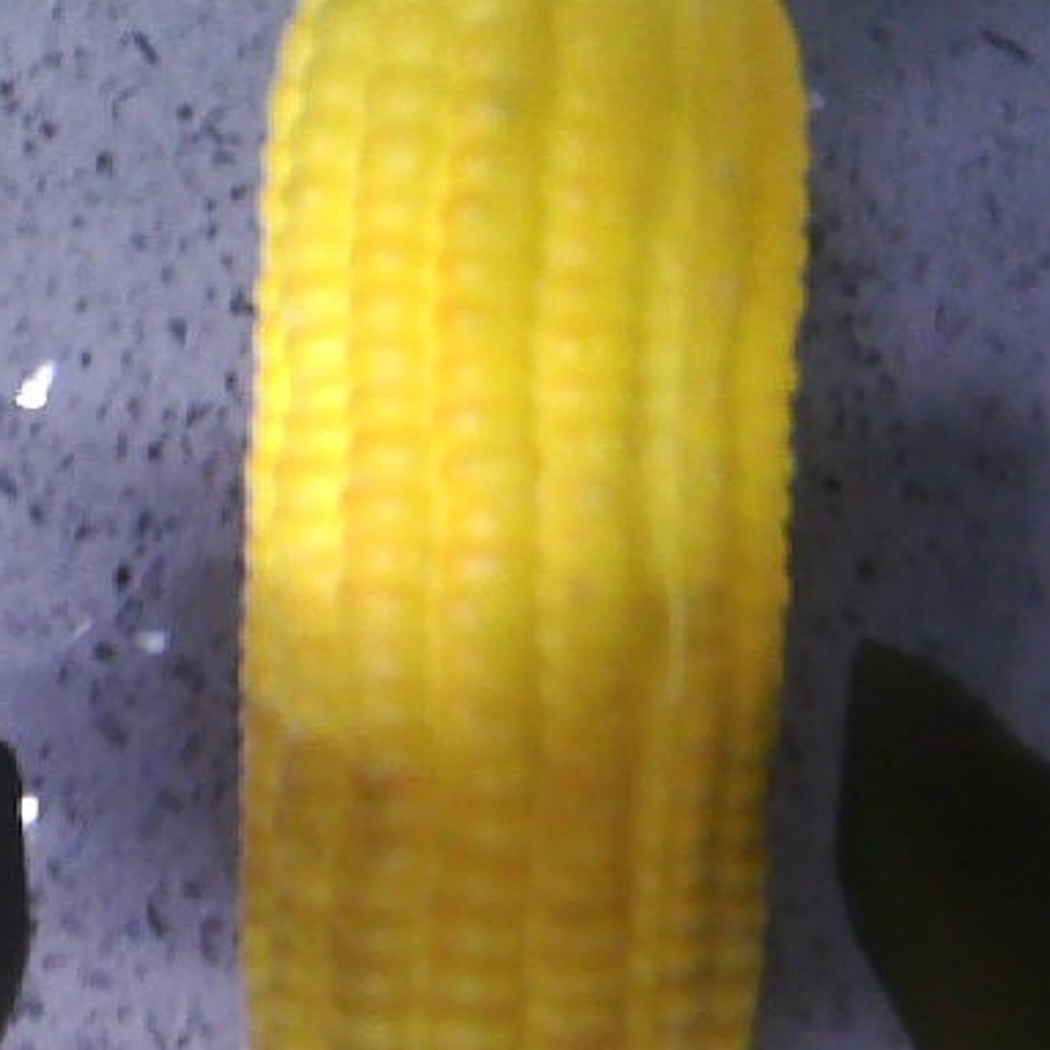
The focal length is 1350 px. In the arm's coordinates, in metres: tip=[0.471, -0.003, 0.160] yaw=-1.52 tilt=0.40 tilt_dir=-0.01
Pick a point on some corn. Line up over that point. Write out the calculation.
Corn: pixel (530, 204)
Going straight down, the gripper lands at: (451, 802)
Error right in the picture ~ 0.007 m
Error up in the picture ~ 0.050 m
Picture right, in the arm's axes = (cos(yaw), sin(yaw)) = (cos(-1.52), sin(-1.52)) = (0.051, -0.999)
Picture up, in the arm's axes = (-sin(yaw), cos(yaw)) = (0.999, 0.051)
Move = error right * picture right + error up * picture up = 0.007 * (0.051, -0.999) + 0.050 * (0.999, 0.051) = (0.050, -0.004) m
New position = tip + move = (0.471, -0.003) + (0.050, -0.004) = (0.521, -0.007) m
Distance to move = sqrt(0.050**2 + (-0.004)**2) = 0.050 m
Lined up to begin with (within 0.02 m)? 0.050 >= 0.02, so no
